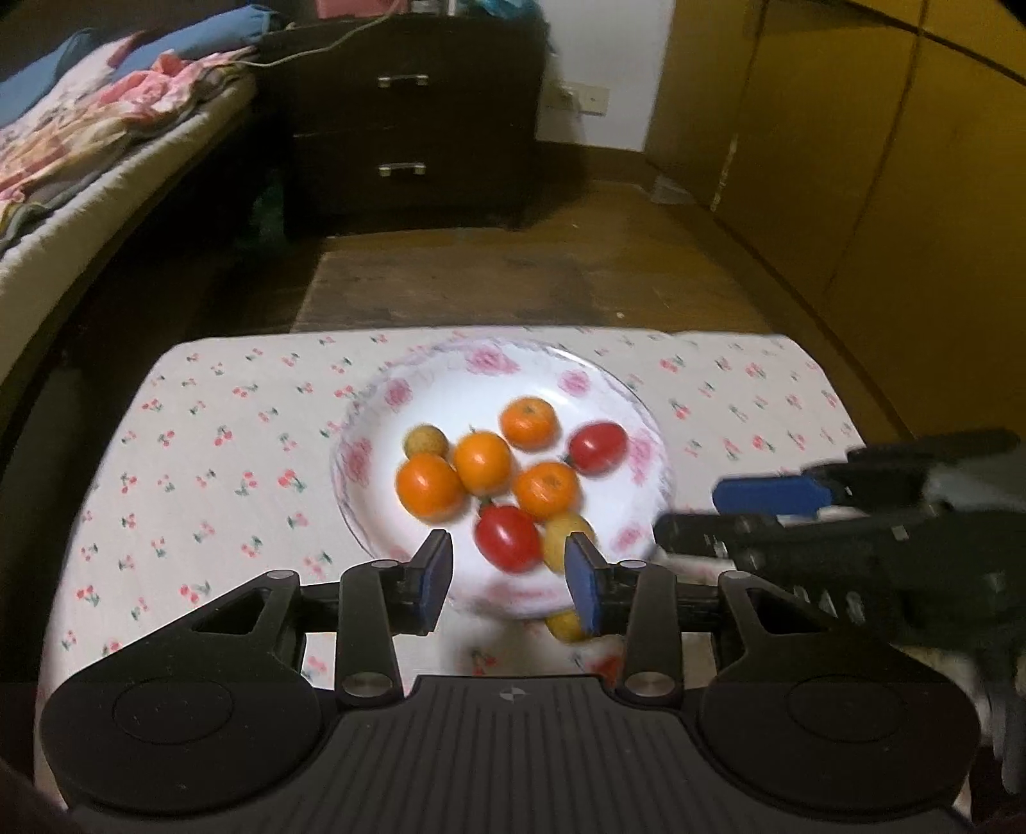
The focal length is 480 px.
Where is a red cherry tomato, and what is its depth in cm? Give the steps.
Position in the image: (507, 539)
Edge pixels: (474, 538), (540, 538)
Size in pixels = 540 − 474 = 66 px
Physical size ≈ 3.2 cm
Depth = focal length × physical size ÷ size in pixels = 480 × 3.2 ÷ 66 = 23.3 cm
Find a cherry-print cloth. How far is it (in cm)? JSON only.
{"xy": [211, 487], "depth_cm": 25.8}
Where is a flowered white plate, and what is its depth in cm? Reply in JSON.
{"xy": [454, 386], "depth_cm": 31.4}
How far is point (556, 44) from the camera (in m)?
1.013
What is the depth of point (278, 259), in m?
0.895
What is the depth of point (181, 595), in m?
0.209
